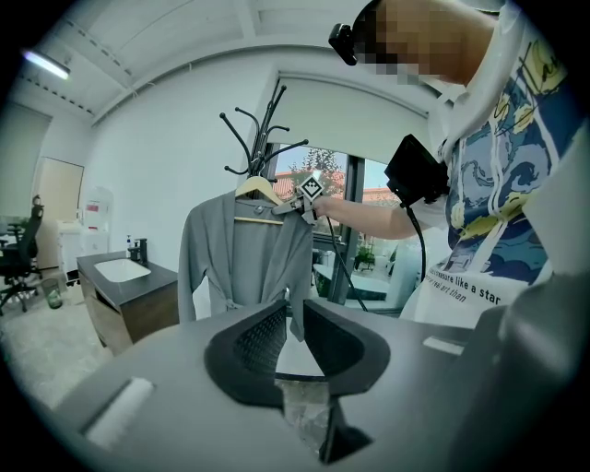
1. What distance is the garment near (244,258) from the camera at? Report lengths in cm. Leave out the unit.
47.0
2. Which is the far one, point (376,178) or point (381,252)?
point (381,252)
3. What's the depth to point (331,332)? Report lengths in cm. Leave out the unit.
7.2
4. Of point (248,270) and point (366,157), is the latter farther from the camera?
yes
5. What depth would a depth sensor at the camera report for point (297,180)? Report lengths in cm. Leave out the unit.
102.9
